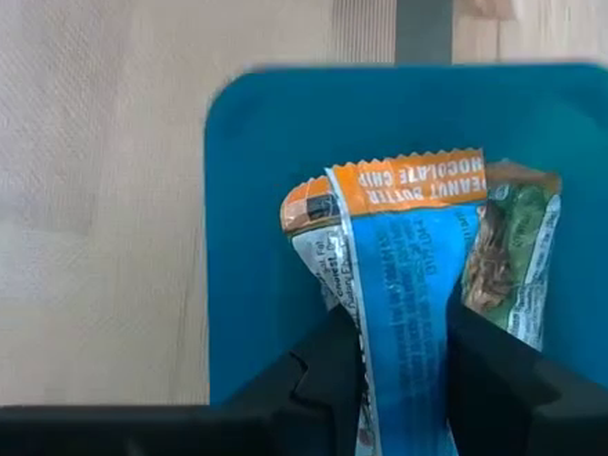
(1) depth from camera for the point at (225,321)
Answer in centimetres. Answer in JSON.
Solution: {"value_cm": 12.4}
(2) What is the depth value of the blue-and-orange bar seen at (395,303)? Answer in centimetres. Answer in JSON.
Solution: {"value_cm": 8.3}
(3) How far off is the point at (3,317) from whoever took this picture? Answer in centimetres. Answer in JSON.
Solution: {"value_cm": 19.7}
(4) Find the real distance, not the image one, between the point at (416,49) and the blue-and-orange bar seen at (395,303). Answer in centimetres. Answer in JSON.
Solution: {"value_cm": 15.3}
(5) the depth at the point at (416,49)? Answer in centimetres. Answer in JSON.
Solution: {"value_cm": 19.8}
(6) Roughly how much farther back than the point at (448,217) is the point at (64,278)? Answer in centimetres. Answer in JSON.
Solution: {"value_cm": 10.9}
